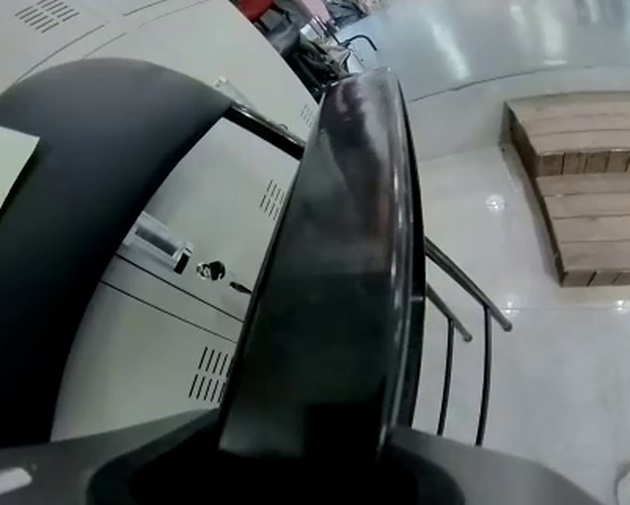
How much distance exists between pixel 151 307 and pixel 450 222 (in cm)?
97.5

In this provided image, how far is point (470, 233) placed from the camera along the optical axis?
807 mm

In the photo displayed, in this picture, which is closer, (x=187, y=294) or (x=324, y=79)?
(x=187, y=294)

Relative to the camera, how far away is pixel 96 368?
0.482ft

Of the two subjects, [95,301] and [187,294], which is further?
[187,294]

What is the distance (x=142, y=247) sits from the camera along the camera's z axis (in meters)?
0.210

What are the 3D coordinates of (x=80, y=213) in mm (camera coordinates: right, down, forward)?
(-164, -37, 124)

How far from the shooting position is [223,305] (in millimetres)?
283

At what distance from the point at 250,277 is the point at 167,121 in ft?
0.721

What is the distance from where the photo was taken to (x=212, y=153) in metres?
0.309

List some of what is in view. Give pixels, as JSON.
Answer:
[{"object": "seat", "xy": [333, 263]}]

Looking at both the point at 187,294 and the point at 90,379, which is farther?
the point at 187,294

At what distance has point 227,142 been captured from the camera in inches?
13.14

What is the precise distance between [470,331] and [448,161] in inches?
30.45

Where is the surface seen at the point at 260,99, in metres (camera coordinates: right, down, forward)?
(-0.093, -0.289, 0.414)

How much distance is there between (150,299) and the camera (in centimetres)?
20.8

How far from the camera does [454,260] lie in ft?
2.581

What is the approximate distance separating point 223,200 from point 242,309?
152mm
